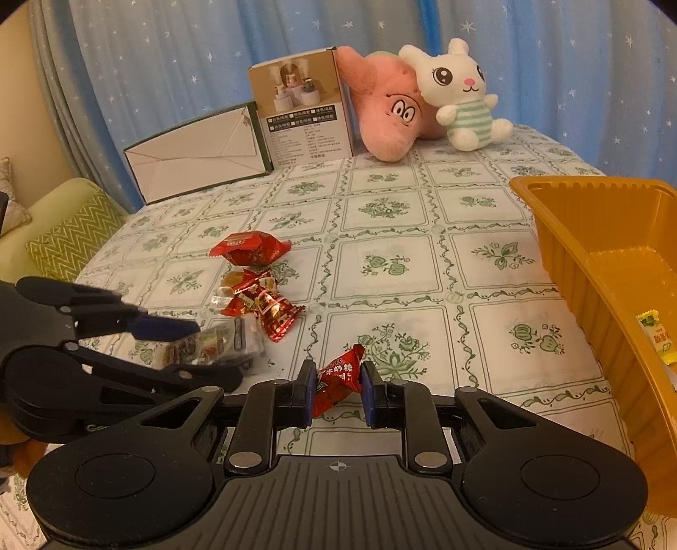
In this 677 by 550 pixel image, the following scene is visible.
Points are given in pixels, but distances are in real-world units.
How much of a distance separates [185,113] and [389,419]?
1.057 m

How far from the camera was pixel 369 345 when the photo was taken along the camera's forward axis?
20.3cm

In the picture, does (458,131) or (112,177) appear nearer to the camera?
(458,131)

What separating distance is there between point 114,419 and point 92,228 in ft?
3.929

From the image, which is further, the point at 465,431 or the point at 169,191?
the point at 169,191

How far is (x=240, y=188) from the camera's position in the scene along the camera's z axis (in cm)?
46.1

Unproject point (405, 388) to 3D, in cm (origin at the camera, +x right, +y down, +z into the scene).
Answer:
(2.1, 2.9, 9.2)

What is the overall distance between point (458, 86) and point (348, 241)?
0.301 meters

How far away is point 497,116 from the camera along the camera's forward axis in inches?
21.39

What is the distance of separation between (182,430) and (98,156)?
4.931ft

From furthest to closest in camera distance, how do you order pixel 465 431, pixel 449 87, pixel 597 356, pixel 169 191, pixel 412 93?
1. pixel 169 191
2. pixel 412 93
3. pixel 449 87
4. pixel 597 356
5. pixel 465 431

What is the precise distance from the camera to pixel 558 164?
0.355m

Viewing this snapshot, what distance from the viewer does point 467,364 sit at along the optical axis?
0.176 m

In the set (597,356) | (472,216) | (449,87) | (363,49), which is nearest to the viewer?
(597,356)

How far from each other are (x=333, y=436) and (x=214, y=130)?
481mm

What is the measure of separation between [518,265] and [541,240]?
32 millimetres

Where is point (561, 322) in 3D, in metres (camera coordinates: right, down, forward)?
(0.155, 0.020, 0.179)

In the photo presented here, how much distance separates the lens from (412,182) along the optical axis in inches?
14.16

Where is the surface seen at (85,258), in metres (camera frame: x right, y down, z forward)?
(-0.911, -0.126, 0.876)

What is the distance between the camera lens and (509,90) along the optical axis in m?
0.497

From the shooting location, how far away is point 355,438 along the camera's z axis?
15.8cm

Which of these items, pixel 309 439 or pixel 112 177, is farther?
pixel 112 177

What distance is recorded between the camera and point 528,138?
0.451 meters
